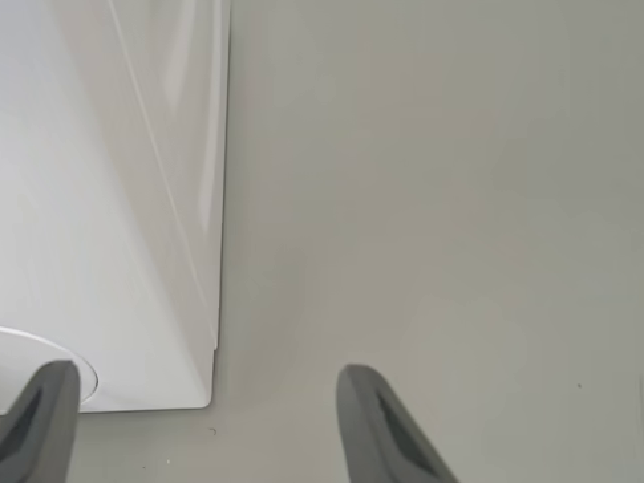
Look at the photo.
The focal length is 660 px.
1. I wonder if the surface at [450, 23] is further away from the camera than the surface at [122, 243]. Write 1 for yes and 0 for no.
1
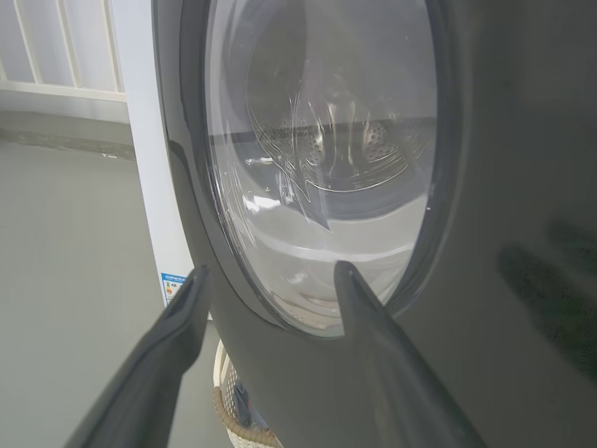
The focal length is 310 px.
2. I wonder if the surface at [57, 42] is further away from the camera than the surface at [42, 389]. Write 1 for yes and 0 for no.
1
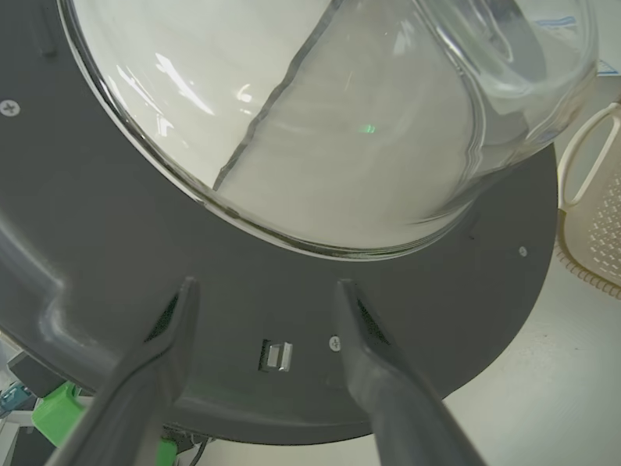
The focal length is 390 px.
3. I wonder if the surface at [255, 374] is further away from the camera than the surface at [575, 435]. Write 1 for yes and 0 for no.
0
